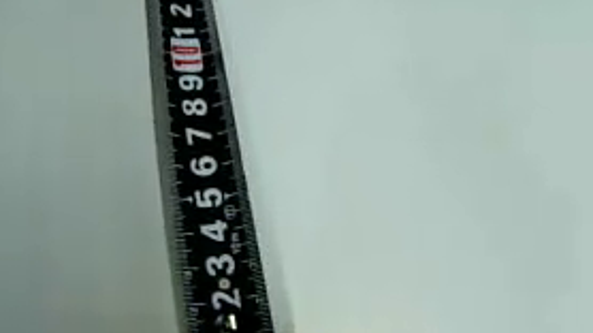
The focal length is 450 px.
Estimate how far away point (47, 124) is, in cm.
15.8
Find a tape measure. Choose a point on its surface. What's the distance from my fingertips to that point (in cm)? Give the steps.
Where the fingertips would meet: pixel (252, 327), depth: about 12.5 cm
Tape measure: pixel (218, 270), depth: about 11.4 cm
Ahead = object depth - fingertip depth = 11.4 - 12.5 = -1.1 cm
Right of the fingertips: about -0.9 cm
Down from the fingertips: about -2.3 cm
Straight-line distance = sqrt(ahead^2 + right^2 + down^2) = sqrt((-1.1)^2 + (-0.9)^2 + (-2.3)^2) = 2.7 cm
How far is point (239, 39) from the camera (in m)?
0.17
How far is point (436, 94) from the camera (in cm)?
15.5
